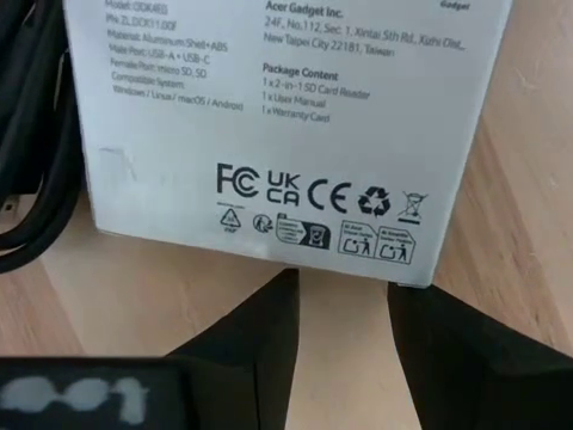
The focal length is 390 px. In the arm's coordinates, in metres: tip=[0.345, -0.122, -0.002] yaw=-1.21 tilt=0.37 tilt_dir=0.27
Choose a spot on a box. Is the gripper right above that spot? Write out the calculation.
Box: at (279, 114)
Spot straight below the gripper: (345, 282)
Error right in the picture ≈ -0.018 m
Error up in the picture ≈ 0.040 m
Picture right, in the arm's axes = (cos(yaw), sin(yaw)) = (cos(-1.21), sin(-1.21)) = (0.353, -0.936)
Picture up, in the arm's axes = (-sin(yaw), cos(yaw)) = (0.936, 0.353)
Move = error right * picture right + error up * picture up = -0.018 * (0.353, -0.936) + 0.040 * (0.936, 0.353) = (0.031, 0.031) m
New position = tip + move = (0.345, -0.122) + (0.031, 0.031) = (0.376, -0.091) m
Distance to move = sqrt(0.031^2 + 0.031^2) = 0.044 m
Lined up (within 0.02 m)? 0.044 >= 0.02, so no
